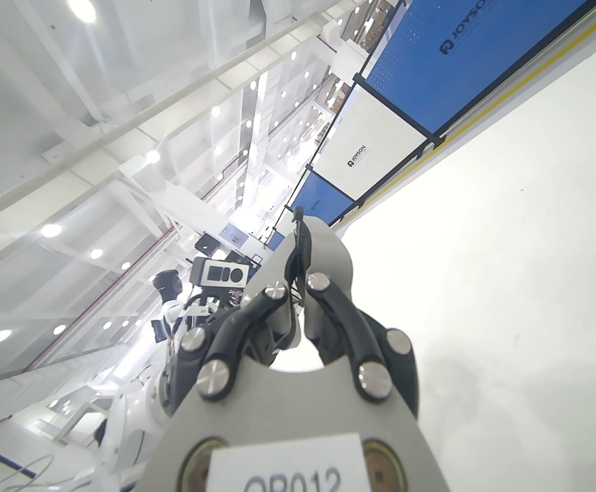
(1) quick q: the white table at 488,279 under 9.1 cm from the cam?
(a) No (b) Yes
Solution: a
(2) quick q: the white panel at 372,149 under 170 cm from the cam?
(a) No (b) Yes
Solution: a
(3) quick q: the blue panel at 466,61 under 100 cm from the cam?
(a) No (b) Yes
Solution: a
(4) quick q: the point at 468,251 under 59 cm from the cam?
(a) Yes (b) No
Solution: a
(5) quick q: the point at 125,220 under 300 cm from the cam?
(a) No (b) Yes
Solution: a
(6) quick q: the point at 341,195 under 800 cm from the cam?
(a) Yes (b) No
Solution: a
